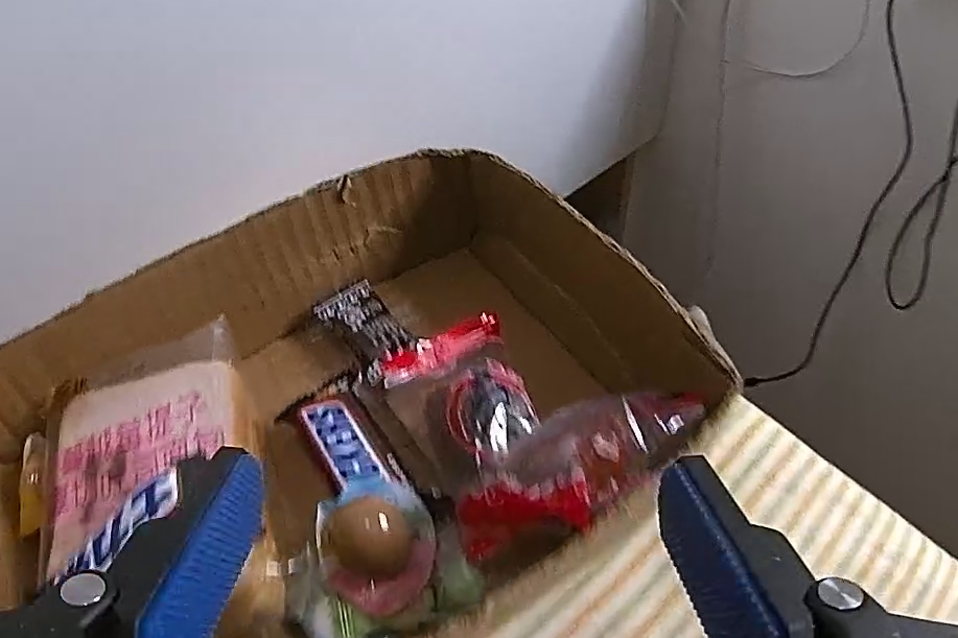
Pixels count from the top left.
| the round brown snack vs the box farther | The box. |
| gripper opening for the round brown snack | 2.9 cm. |
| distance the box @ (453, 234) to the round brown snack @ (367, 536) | 15.5 cm. |
